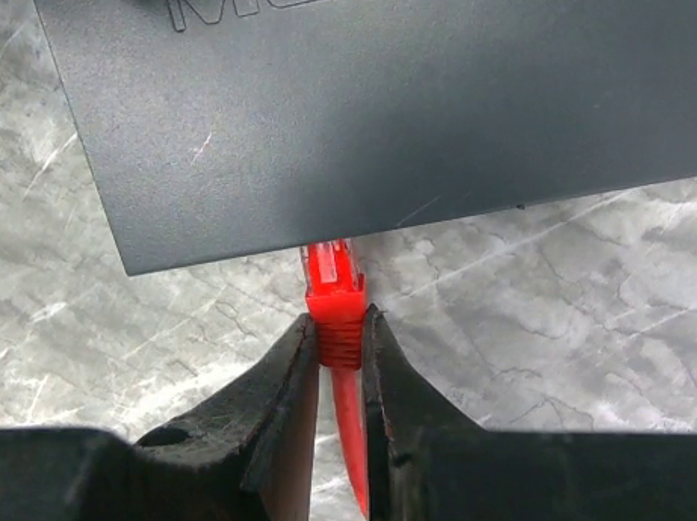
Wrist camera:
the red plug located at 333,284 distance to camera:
5.4 inches
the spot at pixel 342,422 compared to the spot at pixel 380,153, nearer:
The spot at pixel 380,153
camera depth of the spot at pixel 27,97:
5.5 inches
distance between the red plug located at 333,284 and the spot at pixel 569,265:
2.3 inches
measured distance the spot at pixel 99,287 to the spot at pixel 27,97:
1.9 inches
